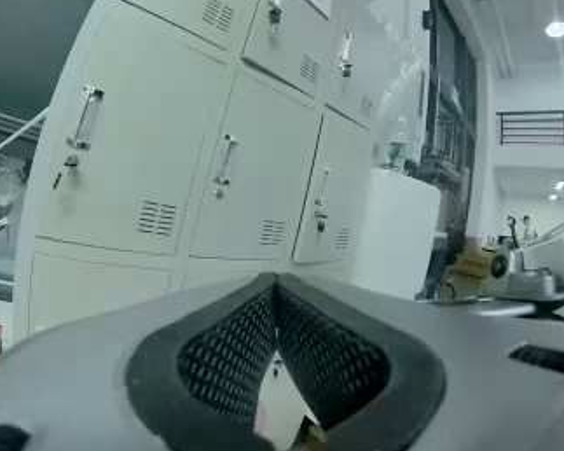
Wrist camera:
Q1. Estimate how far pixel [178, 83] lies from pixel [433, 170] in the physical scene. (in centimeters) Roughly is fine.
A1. around 258 centimeters

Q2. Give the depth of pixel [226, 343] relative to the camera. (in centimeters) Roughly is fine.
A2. around 9 centimeters

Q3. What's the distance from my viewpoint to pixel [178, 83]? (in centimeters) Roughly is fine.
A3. around 44 centimeters

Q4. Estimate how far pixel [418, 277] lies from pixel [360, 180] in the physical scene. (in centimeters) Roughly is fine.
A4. around 60 centimeters

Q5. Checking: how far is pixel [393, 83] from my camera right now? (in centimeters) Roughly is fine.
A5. around 96 centimeters

